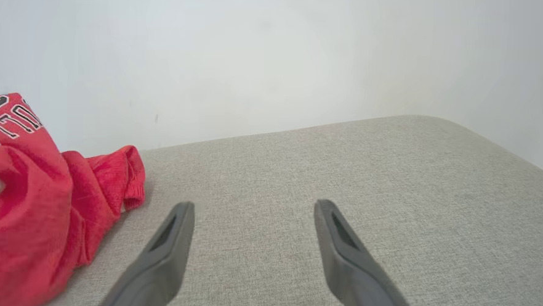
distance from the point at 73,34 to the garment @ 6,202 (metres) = 0.444
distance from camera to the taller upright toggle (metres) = Not in the image
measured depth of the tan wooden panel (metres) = No tan wooden panel in view
